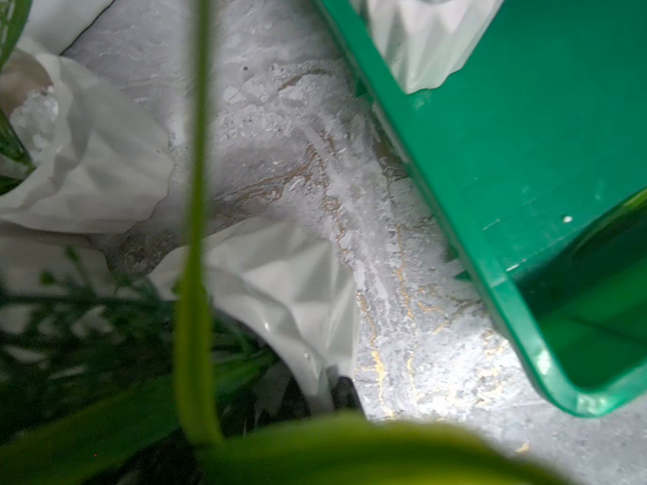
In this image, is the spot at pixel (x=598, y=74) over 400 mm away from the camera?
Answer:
nope
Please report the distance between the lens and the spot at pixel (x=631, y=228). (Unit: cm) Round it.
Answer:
19 cm
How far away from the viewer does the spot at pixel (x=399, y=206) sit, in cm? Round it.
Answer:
20 cm
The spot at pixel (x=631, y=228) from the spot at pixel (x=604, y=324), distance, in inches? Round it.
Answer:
3 in
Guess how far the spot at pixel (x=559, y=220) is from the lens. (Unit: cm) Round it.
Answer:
19 cm
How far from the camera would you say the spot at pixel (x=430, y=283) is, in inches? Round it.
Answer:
8 in
